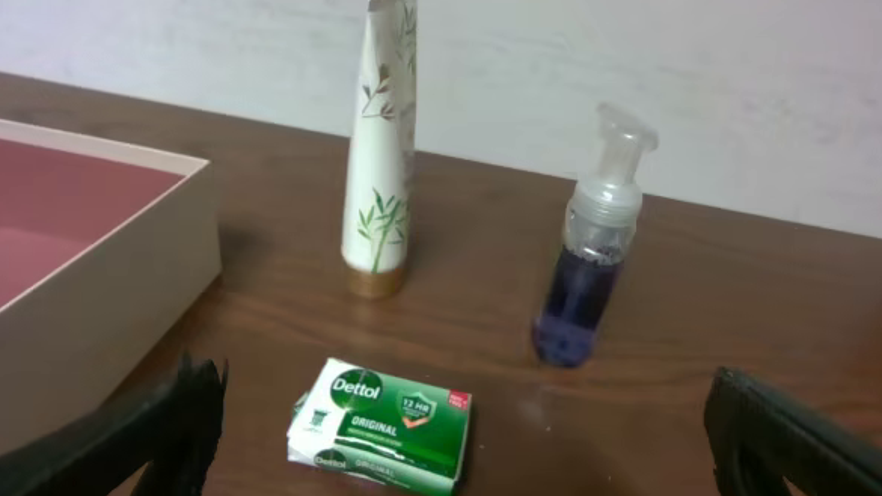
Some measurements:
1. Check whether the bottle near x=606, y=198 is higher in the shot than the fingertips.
Yes.
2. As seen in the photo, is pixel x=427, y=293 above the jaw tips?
Yes.
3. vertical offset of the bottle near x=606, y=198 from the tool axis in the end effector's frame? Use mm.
34 millimetres down.
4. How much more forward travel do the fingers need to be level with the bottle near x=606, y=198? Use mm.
About 196 millimetres.
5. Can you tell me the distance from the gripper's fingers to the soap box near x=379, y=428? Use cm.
About 16.8 centimetres.
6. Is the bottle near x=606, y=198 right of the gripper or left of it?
Right.
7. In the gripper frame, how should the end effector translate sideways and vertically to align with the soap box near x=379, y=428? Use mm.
42 millimetres to the left, 123 millimetres down.
